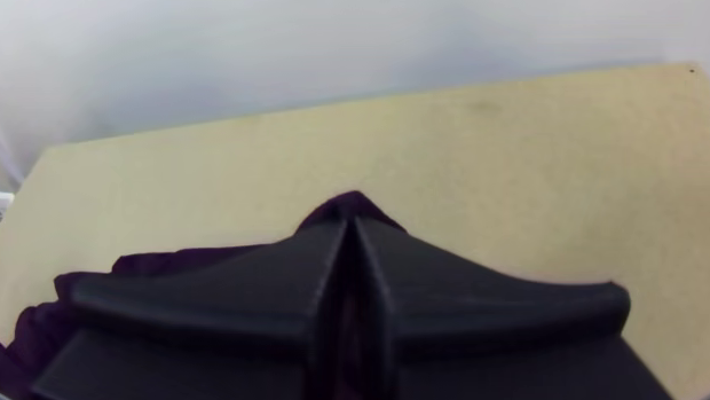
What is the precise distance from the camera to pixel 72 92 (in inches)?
25.31

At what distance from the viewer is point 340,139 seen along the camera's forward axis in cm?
44.6

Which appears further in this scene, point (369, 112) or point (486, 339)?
point (369, 112)

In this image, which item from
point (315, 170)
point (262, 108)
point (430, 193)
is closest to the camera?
point (430, 193)

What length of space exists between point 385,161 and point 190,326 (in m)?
0.375

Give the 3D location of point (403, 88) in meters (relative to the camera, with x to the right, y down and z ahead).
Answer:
(0.071, -0.160, 0.551)

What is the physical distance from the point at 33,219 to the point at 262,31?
0.542m

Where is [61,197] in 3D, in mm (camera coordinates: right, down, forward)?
(-513, 23, 553)

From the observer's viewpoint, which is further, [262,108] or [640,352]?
[262,108]

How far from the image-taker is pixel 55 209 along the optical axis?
1.774 ft

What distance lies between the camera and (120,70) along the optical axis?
1.929 feet

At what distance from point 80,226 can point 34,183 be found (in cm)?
29.2

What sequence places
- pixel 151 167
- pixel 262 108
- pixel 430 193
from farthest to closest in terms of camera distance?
pixel 262 108 → pixel 151 167 → pixel 430 193

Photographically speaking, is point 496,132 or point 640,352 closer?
point 640,352

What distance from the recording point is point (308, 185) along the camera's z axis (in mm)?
418

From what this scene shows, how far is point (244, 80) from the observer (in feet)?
1.896

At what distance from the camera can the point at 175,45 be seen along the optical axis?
21.09 inches

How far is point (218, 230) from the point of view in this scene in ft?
1.355

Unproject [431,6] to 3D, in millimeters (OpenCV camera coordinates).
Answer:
(97, -240, 444)

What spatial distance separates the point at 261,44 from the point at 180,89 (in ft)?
0.634

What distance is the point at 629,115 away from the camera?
34.1cm

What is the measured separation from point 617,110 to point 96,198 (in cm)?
71.2

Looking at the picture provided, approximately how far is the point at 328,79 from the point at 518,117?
0.288 m
